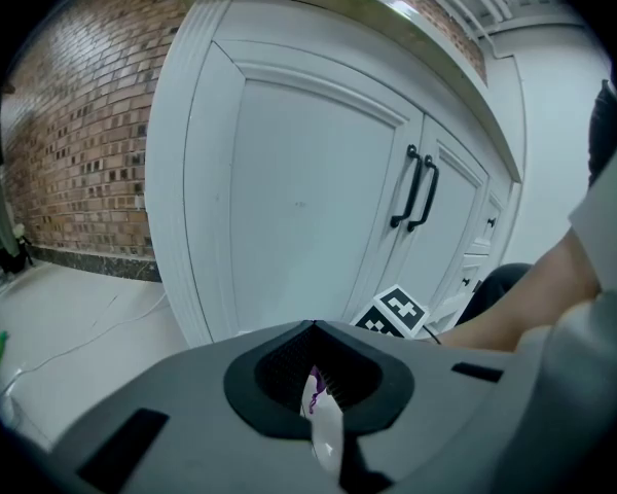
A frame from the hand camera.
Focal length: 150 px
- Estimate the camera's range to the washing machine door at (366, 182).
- Can't see any washing machine door.
- Locate any cabinet door with one point.
- (291, 205)
- Do you think pixel (194, 234) or pixel (247, 284) is closer to the camera?
- Pixel (194, 234).
